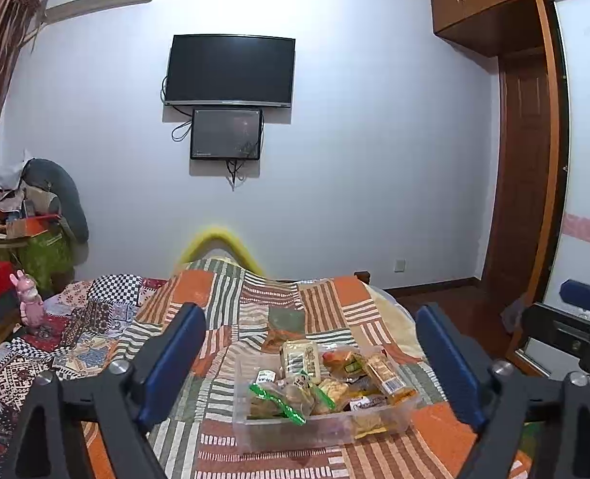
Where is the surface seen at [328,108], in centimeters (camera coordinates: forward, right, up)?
(169.2, 20.0, 80.6)

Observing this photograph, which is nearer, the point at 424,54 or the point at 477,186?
the point at 424,54

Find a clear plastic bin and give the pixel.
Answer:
(292, 438)

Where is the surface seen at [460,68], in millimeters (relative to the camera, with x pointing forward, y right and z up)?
(1781, 1281, 1336)

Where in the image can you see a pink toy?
(29, 300)

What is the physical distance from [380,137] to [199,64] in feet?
4.011

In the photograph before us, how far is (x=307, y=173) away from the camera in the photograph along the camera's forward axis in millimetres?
1776

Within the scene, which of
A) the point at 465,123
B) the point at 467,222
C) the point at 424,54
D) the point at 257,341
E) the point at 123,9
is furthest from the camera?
the point at 467,222

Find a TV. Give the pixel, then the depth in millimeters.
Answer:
[230, 70], 1458 millimeters

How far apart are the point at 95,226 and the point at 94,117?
2.214ft

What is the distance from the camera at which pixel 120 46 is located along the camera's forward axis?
1.312m

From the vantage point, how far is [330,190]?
1833 millimetres

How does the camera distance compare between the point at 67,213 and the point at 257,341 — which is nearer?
the point at 257,341

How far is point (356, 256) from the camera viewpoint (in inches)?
78.73

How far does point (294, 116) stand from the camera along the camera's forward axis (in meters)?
1.667

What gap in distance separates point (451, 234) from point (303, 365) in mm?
2114

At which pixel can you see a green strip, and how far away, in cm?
(282,405), 32.0 cm

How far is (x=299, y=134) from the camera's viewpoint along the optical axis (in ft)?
5.588

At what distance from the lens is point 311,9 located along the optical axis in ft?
4.880

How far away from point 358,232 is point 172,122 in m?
1.368

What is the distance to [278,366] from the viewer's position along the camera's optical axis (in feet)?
1.534
